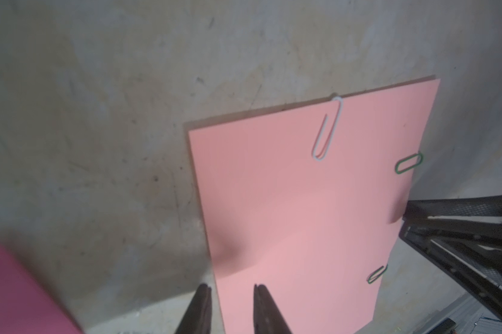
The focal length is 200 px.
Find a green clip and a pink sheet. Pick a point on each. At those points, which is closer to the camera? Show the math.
Green clip: pixel (374, 276), depth: about 17.2 cm
Pink sheet: pixel (302, 217), depth: about 10.8 cm
Compare the depths: 10.8 < 17.2
Closer: pink sheet
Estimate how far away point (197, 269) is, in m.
0.092
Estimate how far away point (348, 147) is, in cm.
10.4
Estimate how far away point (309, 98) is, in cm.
8.5
